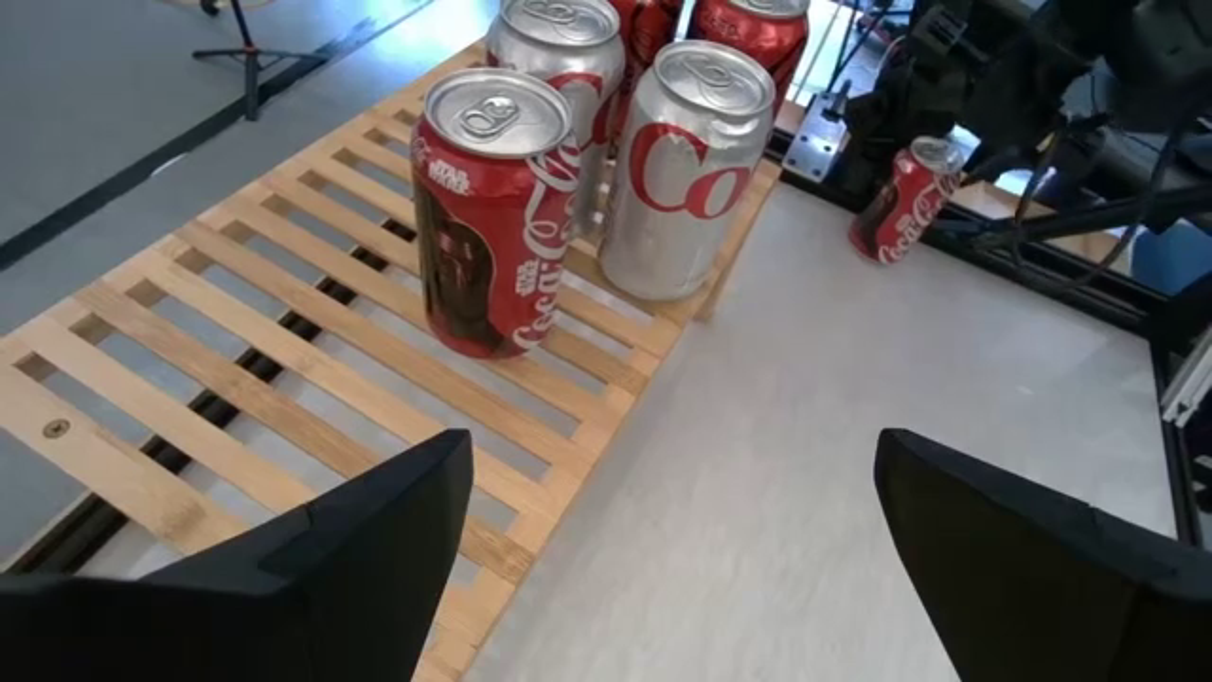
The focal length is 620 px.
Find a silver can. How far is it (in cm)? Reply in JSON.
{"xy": [701, 116], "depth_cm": 25.1}
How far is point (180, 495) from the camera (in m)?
0.243
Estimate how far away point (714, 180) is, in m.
0.268
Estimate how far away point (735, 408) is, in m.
0.520
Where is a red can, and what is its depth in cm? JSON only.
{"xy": [771, 31], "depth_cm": 30.9}
